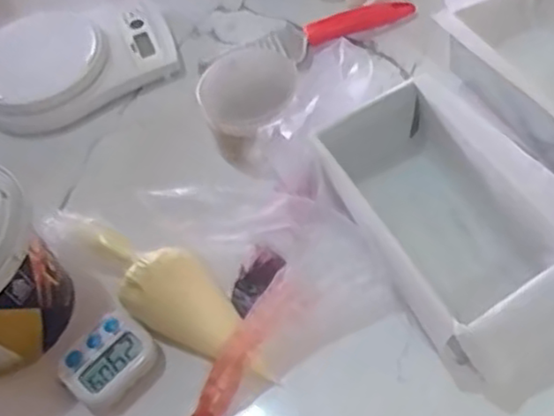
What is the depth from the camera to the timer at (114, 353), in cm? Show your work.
Opposite edges: (73, 395), (143, 326)
Physical size across the view ≈ 7.3 cm
Apparent size = sqrt((143 - 73)^2 + (395 - 326)^2) = 98 px
Focal length ≈ 690 px
Distance = focal length * physical size / apparent size = 690 * 7.3 / 98 = 51.4 cm
